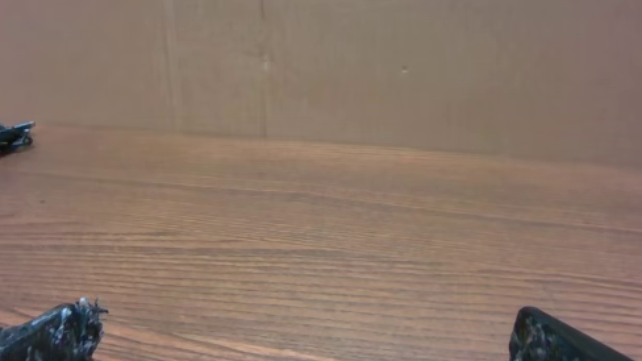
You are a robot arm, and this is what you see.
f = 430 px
[request] For this image, is the camera closer to the spot at (446, 250) or not, when compared with the spot at (199, 13)? Reply YES or NO.
[reply] YES
[request] Compared to the spot at (86, 232), how much farther from the lens is the spot at (311, 84) in cm? Digits only.
[reply] 17.3
[request] The spot at (86, 232) is how far from the spot at (78, 258) in cm? Digits only.
[reply] 4.4
[request] From where this photo was taken, how far away is the spot at (78, 258) in cm? Digits only.
[reply] 38.4
[request] how far between the spot at (524, 54) and the spot at (276, 243)
Answer in cm. Digits only.
[reply] 38.8
[request] Tell me the distance from the camera to the spot at (524, 54). Answer in cm. Digits only.
[reply] 53.6
[request] I want to know how far the spot at (276, 243) is from the camera. Answer in cm. Digits only.
[reply] 41.2
[request] How far is the spot at (199, 13) to the spot at (446, 250) in cm? Digits only.
[reply] 44.4
